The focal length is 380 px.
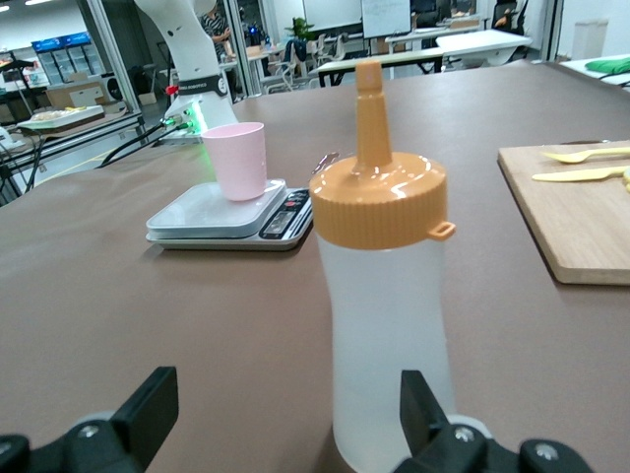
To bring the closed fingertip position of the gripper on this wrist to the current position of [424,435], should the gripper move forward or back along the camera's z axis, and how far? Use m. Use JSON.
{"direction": "back", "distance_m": 0.048}

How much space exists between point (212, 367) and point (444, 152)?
525mm

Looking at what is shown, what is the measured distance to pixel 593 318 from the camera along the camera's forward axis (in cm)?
27.4

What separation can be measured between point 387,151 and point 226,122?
965mm

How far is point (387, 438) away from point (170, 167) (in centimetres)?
77.2

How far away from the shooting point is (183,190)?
26.06 inches

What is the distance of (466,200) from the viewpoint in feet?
1.555

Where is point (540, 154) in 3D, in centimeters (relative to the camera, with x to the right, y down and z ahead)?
(31.5, -11.8, 53.3)

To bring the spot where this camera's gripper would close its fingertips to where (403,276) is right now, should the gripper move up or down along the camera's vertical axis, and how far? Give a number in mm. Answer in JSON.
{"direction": "up", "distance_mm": 46}

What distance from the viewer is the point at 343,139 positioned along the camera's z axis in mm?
815

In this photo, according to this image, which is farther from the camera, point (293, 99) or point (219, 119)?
point (293, 99)

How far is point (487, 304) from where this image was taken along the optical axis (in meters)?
0.305

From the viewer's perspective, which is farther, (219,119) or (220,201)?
(219,119)

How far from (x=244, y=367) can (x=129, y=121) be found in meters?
1.755

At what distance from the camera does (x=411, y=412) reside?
12.9 cm

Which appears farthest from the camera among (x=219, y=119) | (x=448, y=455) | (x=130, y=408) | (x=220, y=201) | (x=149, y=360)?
(x=219, y=119)

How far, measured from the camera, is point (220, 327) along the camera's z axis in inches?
12.82

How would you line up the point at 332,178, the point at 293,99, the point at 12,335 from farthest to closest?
the point at 293,99
the point at 12,335
the point at 332,178

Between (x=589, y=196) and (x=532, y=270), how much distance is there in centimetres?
14.4

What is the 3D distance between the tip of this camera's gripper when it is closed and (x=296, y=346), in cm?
13.2

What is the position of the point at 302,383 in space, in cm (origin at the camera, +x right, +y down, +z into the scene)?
(-1.0, 10.0, 26.1)

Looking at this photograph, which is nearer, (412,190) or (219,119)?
(412,190)

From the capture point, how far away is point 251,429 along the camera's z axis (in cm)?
23.6

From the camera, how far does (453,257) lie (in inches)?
14.46

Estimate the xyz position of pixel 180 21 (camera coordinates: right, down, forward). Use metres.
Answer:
(-0.314, -0.497, 0.865)

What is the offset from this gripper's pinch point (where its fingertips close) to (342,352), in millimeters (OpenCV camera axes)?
(21, -10, 1)

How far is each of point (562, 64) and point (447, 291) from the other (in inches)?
51.48
